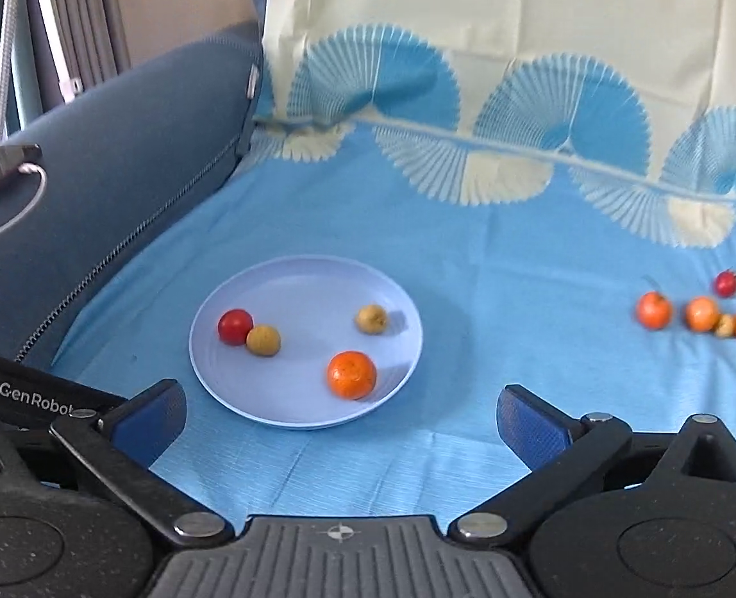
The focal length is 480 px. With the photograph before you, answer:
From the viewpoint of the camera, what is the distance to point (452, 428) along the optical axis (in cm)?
34.9

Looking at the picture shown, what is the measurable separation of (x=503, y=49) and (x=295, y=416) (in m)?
0.547

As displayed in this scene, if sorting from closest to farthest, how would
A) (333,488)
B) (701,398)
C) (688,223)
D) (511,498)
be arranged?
(511,498) → (333,488) → (701,398) → (688,223)

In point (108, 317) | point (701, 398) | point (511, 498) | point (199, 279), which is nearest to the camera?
point (511, 498)

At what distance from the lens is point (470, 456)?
0.330m

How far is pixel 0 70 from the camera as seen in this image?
563 millimetres

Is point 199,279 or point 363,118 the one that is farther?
point 363,118

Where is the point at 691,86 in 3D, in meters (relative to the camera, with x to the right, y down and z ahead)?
(0.475, -0.297, 0.530)

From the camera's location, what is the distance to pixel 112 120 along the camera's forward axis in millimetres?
451

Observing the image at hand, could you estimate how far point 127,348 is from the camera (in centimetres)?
39.8

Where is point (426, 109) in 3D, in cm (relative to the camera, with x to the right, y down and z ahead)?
(8.6, -27.2, 65.4)

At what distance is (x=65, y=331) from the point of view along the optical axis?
1.290ft

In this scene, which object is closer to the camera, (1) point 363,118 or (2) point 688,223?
(2) point 688,223

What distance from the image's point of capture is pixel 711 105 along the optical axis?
0.530 m

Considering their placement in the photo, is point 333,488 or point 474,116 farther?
point 474,116

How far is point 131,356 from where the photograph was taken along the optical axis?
0.392 metres

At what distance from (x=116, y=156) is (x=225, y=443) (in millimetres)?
318

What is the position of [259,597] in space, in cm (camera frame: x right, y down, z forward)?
(-1.2, 3.4, 4.6)

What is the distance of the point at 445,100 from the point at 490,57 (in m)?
0.094

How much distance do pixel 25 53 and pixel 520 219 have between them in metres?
0.904

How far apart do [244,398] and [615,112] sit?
609mm

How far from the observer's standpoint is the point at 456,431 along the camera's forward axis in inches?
13.66

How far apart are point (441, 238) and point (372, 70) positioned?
0.950 ft
